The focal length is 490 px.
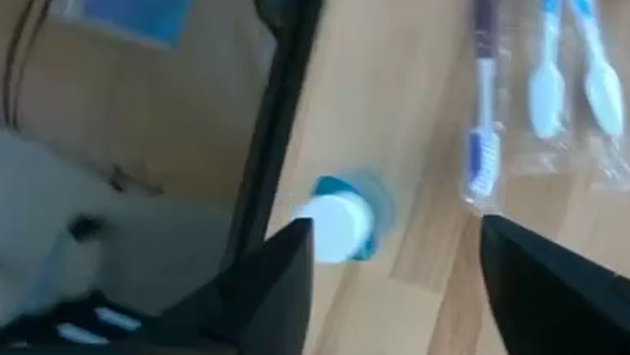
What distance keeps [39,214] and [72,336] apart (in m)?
1.072

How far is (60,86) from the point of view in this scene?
49.4 cm

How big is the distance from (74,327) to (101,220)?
947 millimetres

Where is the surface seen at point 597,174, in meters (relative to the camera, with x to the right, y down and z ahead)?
(0.130, -0.001, 0.214)

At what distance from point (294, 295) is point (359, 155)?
0.167 m

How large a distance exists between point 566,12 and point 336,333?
189 millimetres

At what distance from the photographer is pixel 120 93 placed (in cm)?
49.7

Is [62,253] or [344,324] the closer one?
[344,324]

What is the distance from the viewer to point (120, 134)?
0.519 m

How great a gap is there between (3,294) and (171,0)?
122.8cm

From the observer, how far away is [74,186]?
4.388ft

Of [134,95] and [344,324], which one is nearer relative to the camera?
[344,324]

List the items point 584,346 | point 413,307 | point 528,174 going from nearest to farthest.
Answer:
point 584,346
point 528,174
point 413,307

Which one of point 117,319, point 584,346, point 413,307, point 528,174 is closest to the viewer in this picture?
point 584,346

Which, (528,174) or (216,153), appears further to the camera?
(216,153)

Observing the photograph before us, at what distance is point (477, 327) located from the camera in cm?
23.5

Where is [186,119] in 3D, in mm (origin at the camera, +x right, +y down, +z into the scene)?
(-127, -59, 501)

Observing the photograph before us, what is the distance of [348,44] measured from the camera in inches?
9.69

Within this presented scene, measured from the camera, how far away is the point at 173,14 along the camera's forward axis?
0.471 m

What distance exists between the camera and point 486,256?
10.1cm

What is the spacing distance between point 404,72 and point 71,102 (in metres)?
0.389

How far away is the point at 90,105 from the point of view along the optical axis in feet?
1.656

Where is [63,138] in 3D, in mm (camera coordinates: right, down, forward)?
(-259, -41, 530)
